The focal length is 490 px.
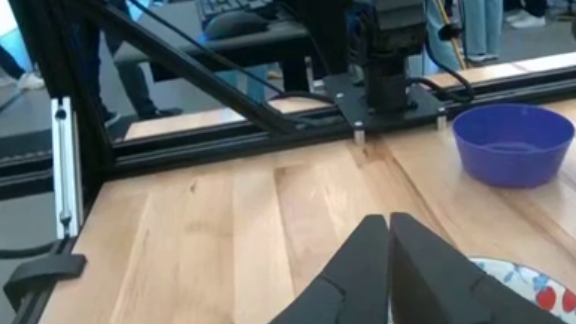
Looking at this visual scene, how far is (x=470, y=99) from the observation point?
61.0 centimetres

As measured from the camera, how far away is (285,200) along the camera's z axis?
0.494 meters

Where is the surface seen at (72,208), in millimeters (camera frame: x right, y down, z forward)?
(-210, 45, 507)

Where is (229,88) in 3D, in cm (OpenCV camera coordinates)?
(-6.5, -8.3, 56.0)

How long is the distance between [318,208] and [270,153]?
0.478 ft

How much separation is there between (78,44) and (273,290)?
34.3cm

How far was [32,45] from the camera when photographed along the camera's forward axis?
519mm

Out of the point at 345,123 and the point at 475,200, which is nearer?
the point at 475,200

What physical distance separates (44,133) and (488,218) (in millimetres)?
3028

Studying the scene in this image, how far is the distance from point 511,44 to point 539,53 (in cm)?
29.9

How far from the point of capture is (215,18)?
92.3cm

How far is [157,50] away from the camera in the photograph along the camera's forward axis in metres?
0.538

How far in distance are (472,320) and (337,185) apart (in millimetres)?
446

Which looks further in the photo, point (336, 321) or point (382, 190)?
point (382, 190)

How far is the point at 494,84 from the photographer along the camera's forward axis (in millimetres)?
646

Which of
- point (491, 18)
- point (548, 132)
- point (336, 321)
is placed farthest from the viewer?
point (491, 18)

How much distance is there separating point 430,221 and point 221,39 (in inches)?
24.07

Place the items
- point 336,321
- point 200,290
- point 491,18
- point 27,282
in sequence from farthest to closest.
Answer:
1. point 491,18
2. point 27,282
3. point 200,290
4. point 336,321

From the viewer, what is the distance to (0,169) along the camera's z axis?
62.9 centimetres

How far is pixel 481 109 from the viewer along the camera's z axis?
0.511m

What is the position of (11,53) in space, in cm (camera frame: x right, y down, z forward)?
(-194.7, -77.8, 366.1)

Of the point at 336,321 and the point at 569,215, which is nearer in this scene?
the point at 336,321

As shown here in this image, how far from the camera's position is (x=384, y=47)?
55.2 centimetres
